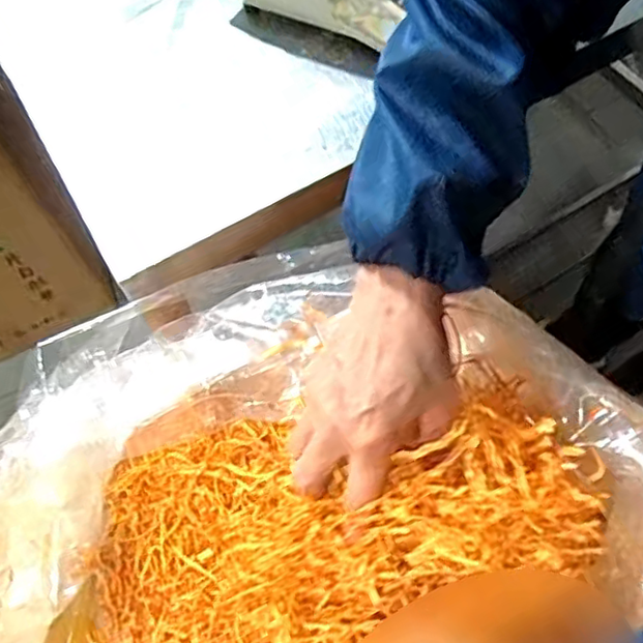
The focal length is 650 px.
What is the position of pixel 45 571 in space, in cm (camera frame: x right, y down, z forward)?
(-21.4, 19.2, 53.2)

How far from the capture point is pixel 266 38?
0.609 metres

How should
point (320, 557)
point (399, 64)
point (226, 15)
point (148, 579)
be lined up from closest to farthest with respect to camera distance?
1. point (399, 64)
2. point (320, 557)
3. point (148, 579)
4. point (226, 15)

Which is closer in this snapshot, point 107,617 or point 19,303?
point 107,617

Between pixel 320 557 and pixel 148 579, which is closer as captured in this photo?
pixel 320 557

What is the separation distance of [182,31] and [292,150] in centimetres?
17.1

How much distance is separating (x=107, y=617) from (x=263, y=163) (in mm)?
466

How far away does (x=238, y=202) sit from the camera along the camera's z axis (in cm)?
74.9

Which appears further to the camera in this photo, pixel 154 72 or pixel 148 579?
pixel 154 72

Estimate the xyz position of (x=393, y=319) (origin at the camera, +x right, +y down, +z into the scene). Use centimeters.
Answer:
(4.0, -0.2, 35.3)

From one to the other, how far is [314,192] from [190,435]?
0.726ft

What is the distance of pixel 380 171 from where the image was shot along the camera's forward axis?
35.0 centimetres

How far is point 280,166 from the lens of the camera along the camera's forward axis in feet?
2.414

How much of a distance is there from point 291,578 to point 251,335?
187 mm

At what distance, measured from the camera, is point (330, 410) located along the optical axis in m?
0.365

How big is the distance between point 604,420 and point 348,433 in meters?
0.168

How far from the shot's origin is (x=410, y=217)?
1.067ft

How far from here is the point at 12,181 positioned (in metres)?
0.945

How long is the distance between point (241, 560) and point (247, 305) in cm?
19.8

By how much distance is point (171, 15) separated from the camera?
632 millimetres

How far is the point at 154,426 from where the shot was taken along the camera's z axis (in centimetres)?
52.5

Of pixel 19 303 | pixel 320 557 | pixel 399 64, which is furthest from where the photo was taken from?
pixel 19 303

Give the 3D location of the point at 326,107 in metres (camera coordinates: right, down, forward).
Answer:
(0.007, -0.237, 0.699)
